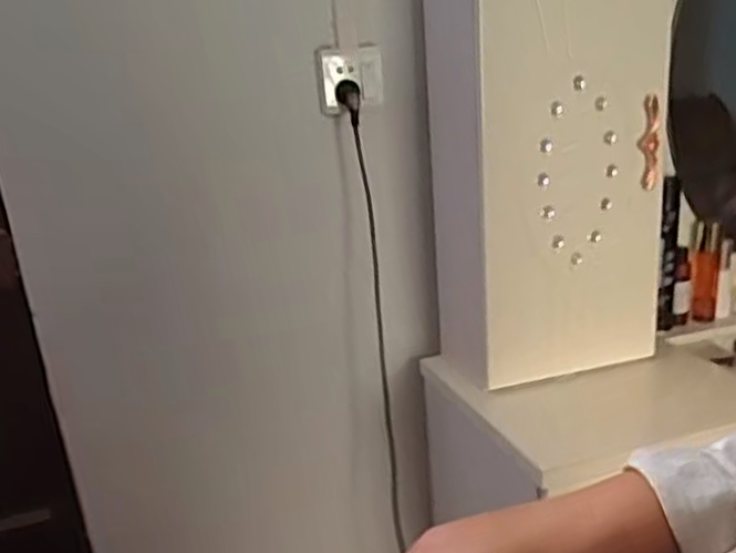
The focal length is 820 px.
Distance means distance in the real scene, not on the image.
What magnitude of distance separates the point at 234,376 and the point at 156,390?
123 millimetres

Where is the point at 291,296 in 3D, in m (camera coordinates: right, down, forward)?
(-0.121, 0.033, 1.317)

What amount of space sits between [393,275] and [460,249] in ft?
0.395

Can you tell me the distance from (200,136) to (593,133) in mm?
507

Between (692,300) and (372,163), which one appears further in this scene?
(692,300)

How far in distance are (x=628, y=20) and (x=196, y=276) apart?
69.4cm

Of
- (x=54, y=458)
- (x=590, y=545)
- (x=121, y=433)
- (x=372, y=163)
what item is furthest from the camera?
(x=54, y=458)

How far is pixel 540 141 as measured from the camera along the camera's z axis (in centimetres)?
102.4

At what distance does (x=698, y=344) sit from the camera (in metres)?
1.353

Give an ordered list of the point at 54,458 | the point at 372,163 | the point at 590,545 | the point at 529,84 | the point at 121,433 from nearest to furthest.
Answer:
the point at 590,545 → the point at 529,84 → the point at 372,163 → the point at 121,433 → the point at 54,458

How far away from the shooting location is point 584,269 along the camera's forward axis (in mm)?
1111

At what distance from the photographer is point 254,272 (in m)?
1.267

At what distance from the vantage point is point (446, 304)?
1341 millimetres

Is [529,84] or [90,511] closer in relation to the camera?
[529,84]

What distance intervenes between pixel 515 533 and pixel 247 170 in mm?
863

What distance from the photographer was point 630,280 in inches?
44.75

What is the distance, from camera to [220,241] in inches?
47.95

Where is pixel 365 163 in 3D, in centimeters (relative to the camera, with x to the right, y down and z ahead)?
(-0.2, -15.4, 115.0)

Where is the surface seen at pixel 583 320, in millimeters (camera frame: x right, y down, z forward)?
(301, 62, 1130)

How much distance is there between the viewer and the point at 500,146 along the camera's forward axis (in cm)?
100.0

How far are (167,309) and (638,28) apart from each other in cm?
77.2

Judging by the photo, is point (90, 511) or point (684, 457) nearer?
point (684, 457)

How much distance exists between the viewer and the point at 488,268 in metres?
1.042
